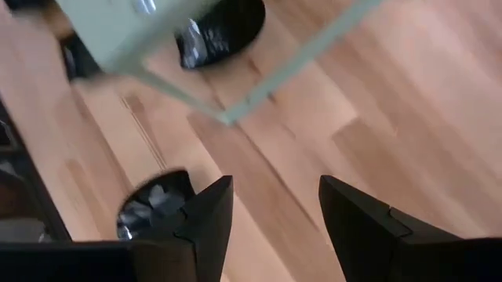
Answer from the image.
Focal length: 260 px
TCP correction for the dish seen at 153,205 (cm; positive means right and down): [-10.4, 8.1]
approach-axis distance from the fingertips to the dish seen at 153,205 (cm): 10.0
